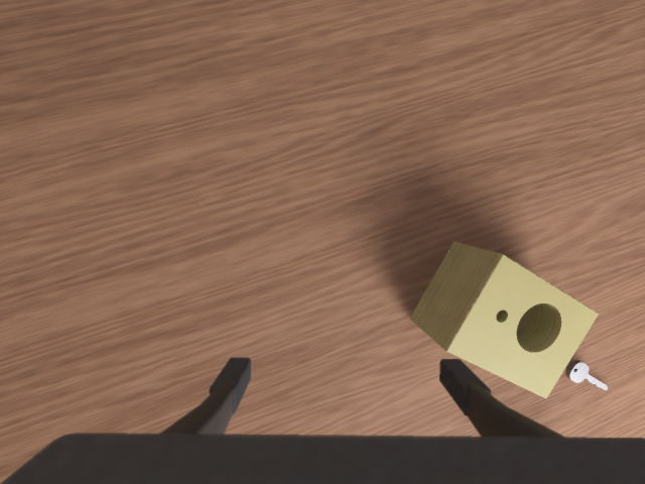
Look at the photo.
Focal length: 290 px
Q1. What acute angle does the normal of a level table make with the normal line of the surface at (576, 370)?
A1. 3°

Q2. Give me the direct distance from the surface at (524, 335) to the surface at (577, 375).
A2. 11.4 cm

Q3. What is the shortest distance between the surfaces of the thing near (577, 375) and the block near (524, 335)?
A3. 7.7 cm

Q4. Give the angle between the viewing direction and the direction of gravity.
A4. 14°

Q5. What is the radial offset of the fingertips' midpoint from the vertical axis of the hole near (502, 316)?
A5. 11.3 cm

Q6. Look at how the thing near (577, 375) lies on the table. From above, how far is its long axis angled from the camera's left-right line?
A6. 31°

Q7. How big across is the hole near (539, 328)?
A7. 3.5 cm

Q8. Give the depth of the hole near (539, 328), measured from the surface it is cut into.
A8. 2.0 cm

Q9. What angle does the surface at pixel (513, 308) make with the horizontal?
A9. 0°

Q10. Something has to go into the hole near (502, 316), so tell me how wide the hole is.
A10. 0.9 cm

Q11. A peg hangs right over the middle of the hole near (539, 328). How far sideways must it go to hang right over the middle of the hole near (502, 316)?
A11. 3.1 cm

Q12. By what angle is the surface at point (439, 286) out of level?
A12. 90°

